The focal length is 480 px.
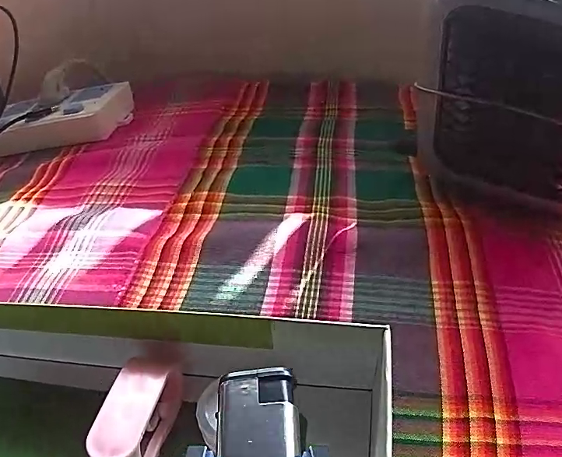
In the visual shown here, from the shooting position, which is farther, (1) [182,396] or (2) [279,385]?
(1) [182,396]

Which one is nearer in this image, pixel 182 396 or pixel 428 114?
pixel 182 396

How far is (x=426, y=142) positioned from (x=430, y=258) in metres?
0.076

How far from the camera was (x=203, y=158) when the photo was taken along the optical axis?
326mm

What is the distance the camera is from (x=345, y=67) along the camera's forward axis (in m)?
0.434

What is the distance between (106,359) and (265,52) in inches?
13.91

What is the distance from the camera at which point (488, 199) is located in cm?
26.8

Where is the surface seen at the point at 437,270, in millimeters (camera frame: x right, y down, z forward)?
(76, 18, 224)

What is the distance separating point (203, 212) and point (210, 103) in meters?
0.172

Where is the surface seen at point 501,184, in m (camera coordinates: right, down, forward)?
(0.125, -0.031, 0.254)

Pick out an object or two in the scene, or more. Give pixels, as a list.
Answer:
- small round container (208,414)

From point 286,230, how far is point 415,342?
92 millimetres

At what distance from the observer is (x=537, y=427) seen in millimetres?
151

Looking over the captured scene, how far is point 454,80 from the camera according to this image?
0.782ft

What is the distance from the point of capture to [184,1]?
423 mm

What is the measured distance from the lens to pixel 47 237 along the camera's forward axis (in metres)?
0.263

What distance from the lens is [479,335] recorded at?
0.190 meters

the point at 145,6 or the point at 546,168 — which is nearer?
the point at 546,168
